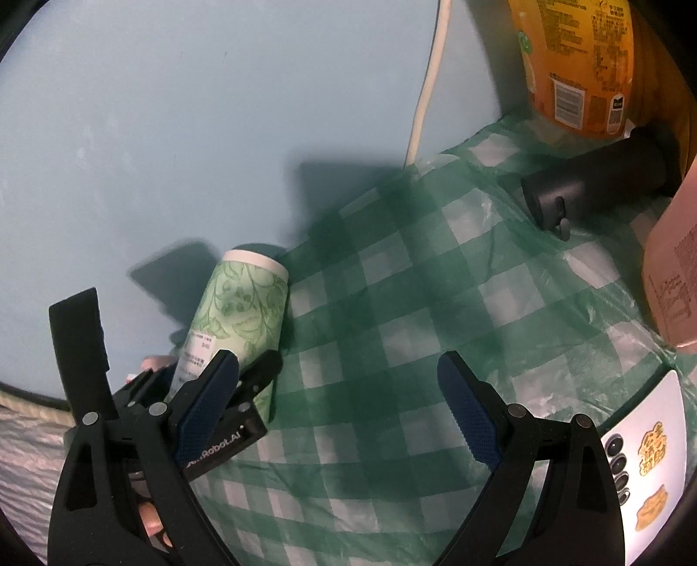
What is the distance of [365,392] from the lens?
6.63 inches

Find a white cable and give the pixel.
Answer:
(427, 87)

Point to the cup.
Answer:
(244,313)

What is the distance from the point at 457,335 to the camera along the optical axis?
147 mm

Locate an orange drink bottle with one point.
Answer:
(575,60)

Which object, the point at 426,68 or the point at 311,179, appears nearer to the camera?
the point at 426,68

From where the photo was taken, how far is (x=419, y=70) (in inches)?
4.97

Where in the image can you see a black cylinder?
(597, 183)

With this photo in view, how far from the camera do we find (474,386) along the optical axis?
0.08m

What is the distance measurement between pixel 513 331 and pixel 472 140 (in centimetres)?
14.5

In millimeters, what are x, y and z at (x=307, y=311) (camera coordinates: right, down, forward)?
(-24, 24, 215)

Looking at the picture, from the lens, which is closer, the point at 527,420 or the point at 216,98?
the point at 527,420

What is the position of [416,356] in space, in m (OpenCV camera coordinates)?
(0.049, 0.046, 0.157)

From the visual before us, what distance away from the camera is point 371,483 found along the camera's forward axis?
0.14 meters

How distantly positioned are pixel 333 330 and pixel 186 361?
0.358 feet

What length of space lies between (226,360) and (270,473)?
0.523 feet

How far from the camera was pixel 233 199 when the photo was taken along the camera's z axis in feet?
0.58

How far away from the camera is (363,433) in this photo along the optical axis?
0.16m

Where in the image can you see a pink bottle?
[671,270]

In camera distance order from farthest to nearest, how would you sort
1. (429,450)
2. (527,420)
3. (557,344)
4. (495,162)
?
(495,162) > (429,450) > (557,344) > (527,420)

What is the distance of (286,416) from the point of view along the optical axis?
0.642 ft

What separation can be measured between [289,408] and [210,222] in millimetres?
158

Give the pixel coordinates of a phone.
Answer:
(640, 474)
